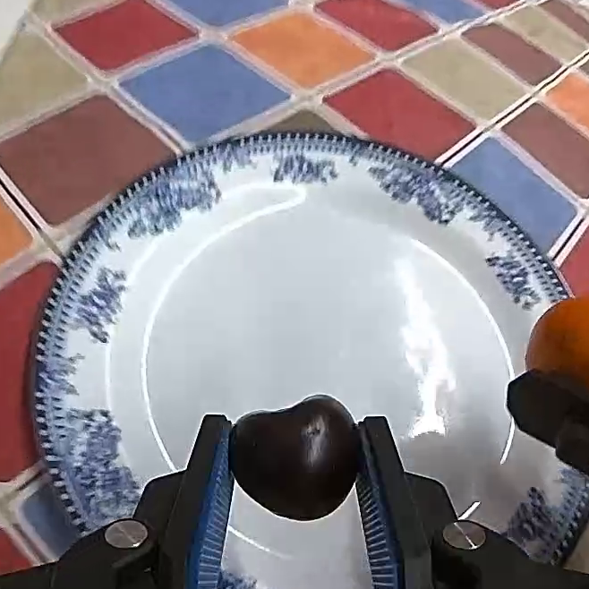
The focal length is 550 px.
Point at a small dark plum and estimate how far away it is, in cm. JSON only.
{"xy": [296, 466], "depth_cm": 10.5}
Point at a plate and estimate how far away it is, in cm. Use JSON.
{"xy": [211, 187], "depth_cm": 22.1}
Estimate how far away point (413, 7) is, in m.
0.36
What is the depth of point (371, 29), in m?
0.33
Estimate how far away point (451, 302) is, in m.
0.22
